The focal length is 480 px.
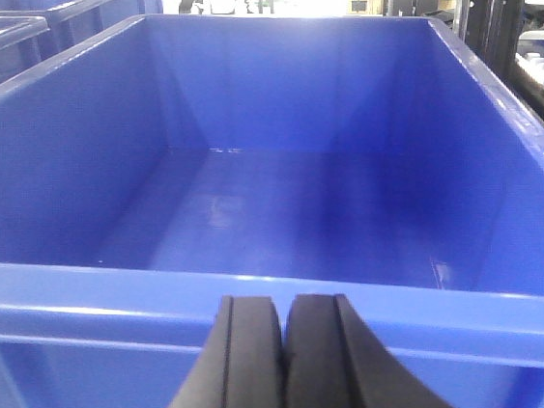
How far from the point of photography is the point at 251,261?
43.5cm

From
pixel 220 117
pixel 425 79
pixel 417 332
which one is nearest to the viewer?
pixel 417 332

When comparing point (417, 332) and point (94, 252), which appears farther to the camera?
point (94, 252)

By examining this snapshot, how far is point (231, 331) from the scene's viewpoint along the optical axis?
0.095 metres

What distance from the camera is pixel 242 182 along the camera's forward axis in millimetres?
559

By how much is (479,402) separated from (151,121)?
0.483 m

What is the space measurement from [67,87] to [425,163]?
1.114 feet

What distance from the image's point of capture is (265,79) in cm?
58.2

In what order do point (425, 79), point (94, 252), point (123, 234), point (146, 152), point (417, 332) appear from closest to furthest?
point (417, 332) < point (94, 252) < point (123, 234) < point (425, 79) < point (146, 152)

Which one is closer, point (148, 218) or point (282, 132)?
point (148, 218)

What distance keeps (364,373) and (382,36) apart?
0.525m

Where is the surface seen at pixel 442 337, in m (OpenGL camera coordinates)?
(0.054, -0.042, -0.151)

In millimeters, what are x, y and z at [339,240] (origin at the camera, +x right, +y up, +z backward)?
(65, -35, -459)

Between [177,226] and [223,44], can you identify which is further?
[223,44]

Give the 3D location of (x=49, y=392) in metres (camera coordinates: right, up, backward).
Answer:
(-0.090, -0.076, -0.198)

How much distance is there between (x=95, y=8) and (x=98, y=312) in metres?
0.674

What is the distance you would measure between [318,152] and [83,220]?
309mm

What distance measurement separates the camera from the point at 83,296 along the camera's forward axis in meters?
0.159

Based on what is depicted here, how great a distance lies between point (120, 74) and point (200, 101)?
12.6 cm

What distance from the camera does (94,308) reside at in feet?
0.509

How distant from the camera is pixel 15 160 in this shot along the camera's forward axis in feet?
1.097

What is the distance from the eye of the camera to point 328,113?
0.595 metres

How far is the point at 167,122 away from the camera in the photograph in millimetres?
616
